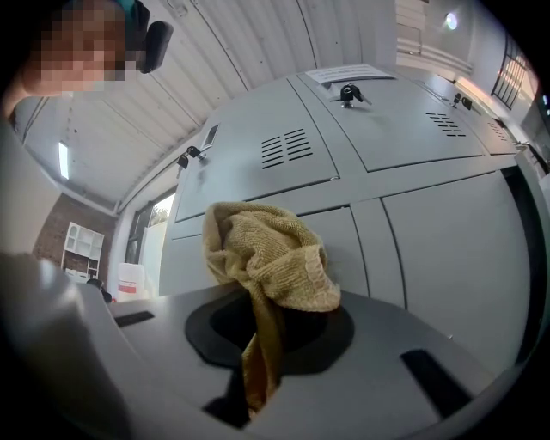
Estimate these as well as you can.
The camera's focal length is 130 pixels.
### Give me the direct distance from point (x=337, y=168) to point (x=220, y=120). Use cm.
34.8 centimetres

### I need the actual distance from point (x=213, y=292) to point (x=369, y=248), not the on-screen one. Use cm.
12.0 centimetres

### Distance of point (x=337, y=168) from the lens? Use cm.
12.7 centimetres

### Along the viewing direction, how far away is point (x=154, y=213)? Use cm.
193.0 centimetres

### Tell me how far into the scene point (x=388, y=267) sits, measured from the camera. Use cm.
8.0 centimetres

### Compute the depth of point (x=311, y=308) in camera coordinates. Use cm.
6.3 centimetres

